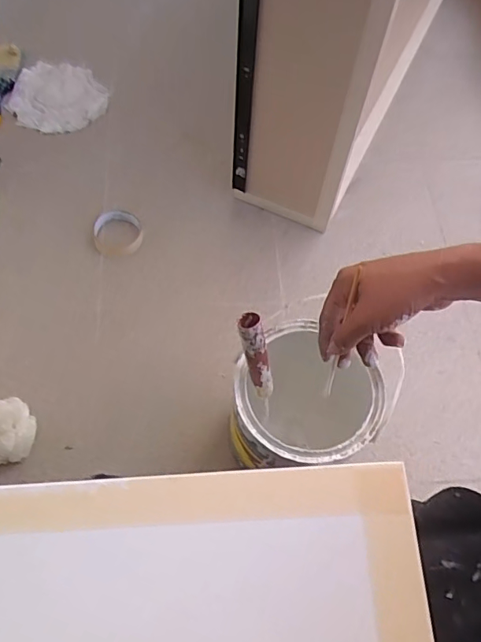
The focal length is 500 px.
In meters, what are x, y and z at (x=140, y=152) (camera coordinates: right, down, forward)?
(-0.190, -0.320, 0.960)

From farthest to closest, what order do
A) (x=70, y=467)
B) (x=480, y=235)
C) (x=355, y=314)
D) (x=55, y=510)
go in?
(x=480, y=235), (x=70, y=467), (x=355, y=314), (x=55, y=510)

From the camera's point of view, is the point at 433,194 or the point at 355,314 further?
the point at 433,194

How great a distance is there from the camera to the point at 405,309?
43.4 centimetres

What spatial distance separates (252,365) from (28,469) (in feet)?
1.19

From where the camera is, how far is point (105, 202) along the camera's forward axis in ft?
3.06

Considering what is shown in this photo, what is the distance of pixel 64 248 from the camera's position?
2.811 feet

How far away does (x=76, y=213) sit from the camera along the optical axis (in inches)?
36.00

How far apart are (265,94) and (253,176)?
0.15 m

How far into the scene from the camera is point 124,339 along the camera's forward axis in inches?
30.61

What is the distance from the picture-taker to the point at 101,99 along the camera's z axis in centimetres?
102.1

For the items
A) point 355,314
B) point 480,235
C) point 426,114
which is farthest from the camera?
point 426,114

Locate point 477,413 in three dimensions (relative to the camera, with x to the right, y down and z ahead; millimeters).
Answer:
(360, 142, 766)

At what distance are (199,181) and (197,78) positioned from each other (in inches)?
34.35

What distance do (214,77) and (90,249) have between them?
1035 mm

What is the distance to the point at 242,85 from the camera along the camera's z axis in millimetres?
724

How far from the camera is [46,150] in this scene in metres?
0.96

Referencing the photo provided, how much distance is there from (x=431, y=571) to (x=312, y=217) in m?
0.68

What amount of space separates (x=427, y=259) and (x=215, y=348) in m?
0.42

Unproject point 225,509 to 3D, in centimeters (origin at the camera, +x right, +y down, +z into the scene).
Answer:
(-0.8, 9.9, 26.2)

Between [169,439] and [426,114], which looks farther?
[426,114]

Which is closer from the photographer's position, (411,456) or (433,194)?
(411,456)

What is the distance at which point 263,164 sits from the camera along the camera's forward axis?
0.84 m
